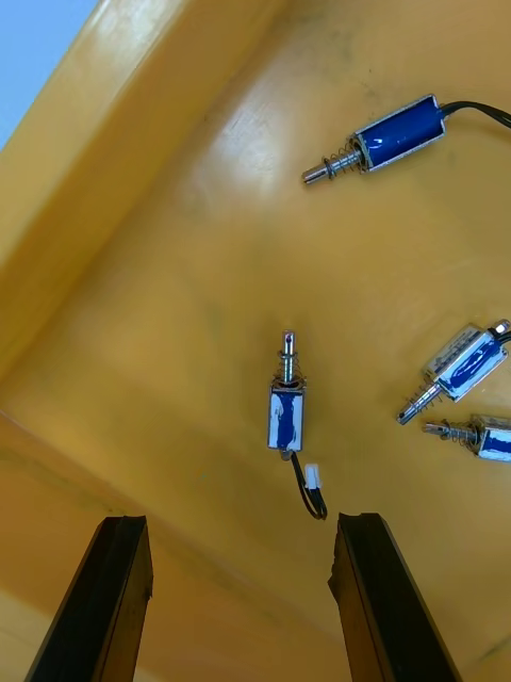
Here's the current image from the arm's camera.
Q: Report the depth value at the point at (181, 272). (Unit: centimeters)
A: 17.4
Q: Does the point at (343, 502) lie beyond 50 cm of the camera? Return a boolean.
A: False
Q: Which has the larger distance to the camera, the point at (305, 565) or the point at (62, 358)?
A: point at (305, 565)
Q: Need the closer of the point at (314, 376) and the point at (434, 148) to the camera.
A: point at (434, 148)
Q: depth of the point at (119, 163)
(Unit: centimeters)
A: 13.2
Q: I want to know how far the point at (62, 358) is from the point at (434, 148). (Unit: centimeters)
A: 17.7
